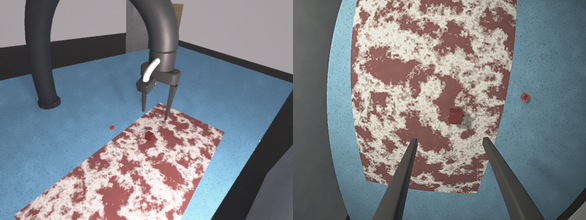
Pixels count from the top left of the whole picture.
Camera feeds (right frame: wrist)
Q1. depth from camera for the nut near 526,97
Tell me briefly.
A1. From the viewpoint of this photo, the nut near 526,97 is 26.9 cm away.

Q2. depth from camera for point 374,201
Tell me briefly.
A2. From the viewpoint of this photo, point 374,201 is 39.6 cm away.

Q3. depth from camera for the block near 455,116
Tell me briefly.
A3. From the viewpoint of this photo, the block near 455,116 is 26.4 cm away.

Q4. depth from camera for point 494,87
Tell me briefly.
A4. From the viewpoint of this photo, point 494,87 is 26.8 cm away.

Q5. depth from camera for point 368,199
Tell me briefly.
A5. From the viewpoint of this photo, point 368,199 is 39.7 cm away.

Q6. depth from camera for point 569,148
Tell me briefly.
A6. From the viewpoint of this photo, point 569,148 is 31.9 cm away.

